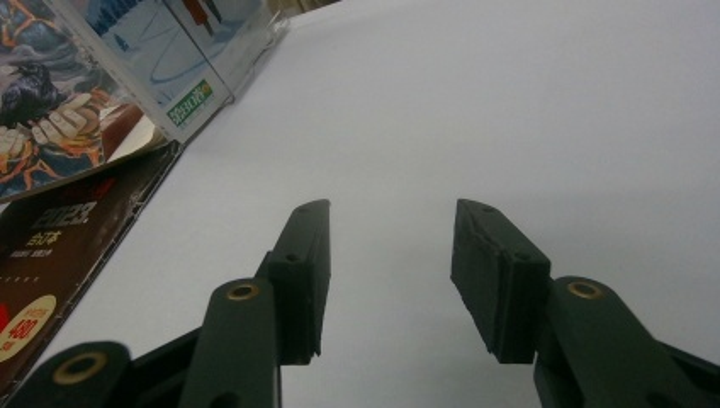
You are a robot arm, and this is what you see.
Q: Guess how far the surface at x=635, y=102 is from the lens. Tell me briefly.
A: About 0.164 metres.
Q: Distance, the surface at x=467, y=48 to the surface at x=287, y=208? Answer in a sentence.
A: The distance is about 0.157 metres.
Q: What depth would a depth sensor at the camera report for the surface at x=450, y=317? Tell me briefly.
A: 0.136 metres from the camera.
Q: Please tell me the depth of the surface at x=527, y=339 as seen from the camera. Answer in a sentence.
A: I'd say 0.072 metres.
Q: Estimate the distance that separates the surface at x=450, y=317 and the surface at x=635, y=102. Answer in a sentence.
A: It comes to 0.129 metres.
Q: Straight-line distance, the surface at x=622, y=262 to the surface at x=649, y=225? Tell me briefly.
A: Roughly 0.018 metres.
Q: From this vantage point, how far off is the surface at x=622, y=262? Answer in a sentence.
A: The surface at x=622, y=262 sits about 0.125 metres away.
